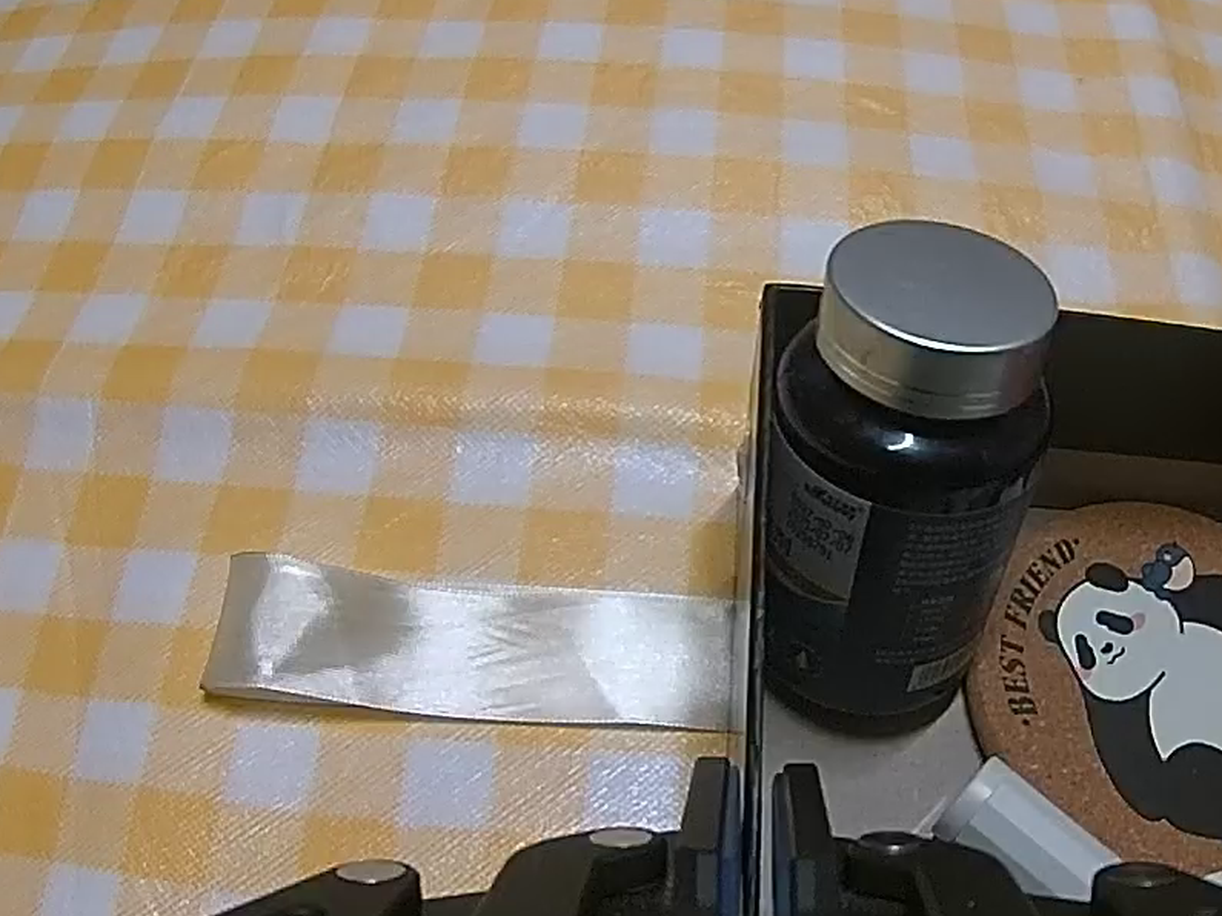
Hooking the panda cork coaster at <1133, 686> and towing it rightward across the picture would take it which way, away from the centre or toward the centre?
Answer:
away from the centre
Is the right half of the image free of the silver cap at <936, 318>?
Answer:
no
